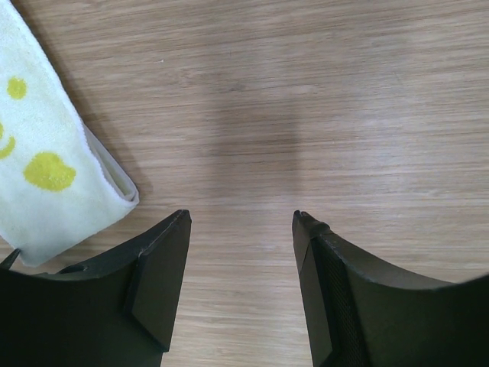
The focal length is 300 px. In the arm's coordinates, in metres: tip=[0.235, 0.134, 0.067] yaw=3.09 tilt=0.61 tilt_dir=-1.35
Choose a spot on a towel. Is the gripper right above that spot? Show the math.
Towel: at (65, 189)
Going straight down, the gripper lands at: (257, 186)
Offset right in the image ≈ -0.137 m
Offset up in the image ≈ -0.005 m
Image right, in the arm's axes = (cos(yaw), sin(yaw)) = (cos(3.09), sin(3.09)) = (-0.999, 0.052)
Image up, in the arm's axes = (-sin(yaw), cos(yaw)) = (-0.052, -0.999)
Move = offset right · image right + offset up · image up = -0.137 · (-0.999, 0.052) + (-0.005) · (-0.052, -0.999) = (0.137, -0.002) m
Target = tip + move = (0.235, 0.134) + (0.137, -0.002) = (0.372, 0.132) m
Length of the move = √(0.137² + (-0.002)²) = 0.137 m
Lined up (within 0.02 m)? 0.137 ≥ 0.02, so no
